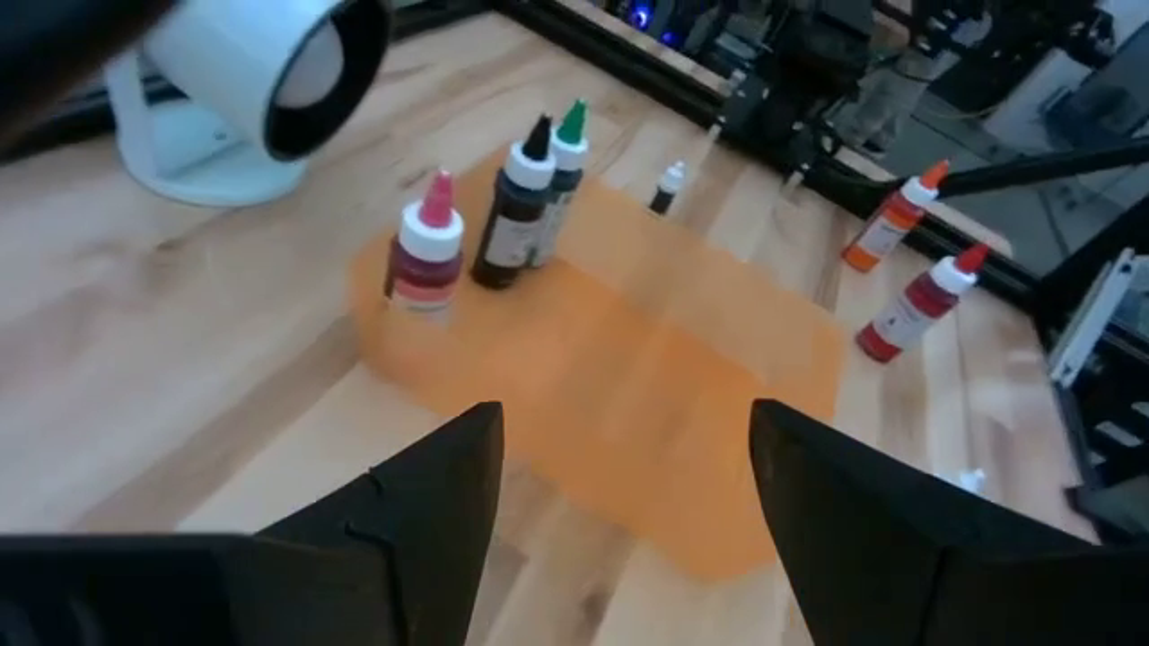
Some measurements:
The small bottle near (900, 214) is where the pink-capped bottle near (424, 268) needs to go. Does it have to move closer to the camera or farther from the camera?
farther
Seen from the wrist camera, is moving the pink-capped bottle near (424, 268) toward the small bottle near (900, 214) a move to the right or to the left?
right
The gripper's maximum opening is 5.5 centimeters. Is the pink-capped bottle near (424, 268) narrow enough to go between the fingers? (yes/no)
yes
